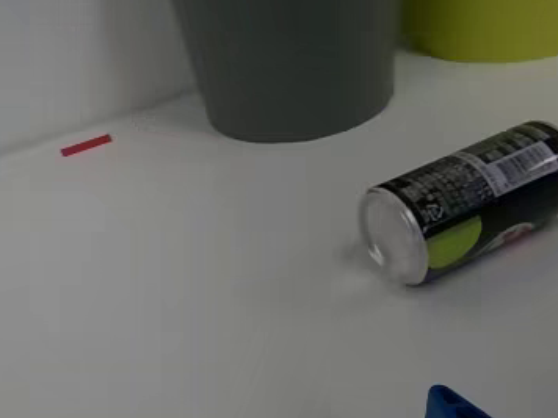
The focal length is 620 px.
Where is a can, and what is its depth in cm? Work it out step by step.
Location: (449, 212)
Endpoints: (453, 154), (493, 248)
Size in pixels = sqrt((493 - 453)^2 + (248 - 154)^2) = 102 px
Actual size ≈ 5.1 cm
Depth = focal length * actual size / size in pixels = 620 * 5.1 / 102 = 31.0 cm
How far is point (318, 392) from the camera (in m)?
0.266
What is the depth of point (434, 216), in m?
0.286
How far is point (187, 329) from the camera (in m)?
0.320
